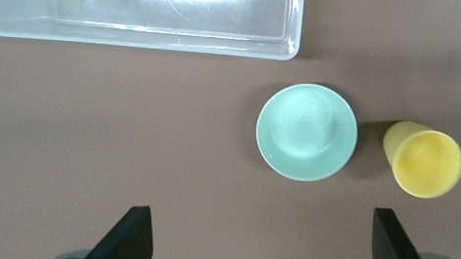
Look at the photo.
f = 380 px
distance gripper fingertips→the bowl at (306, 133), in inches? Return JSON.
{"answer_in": 12.7}
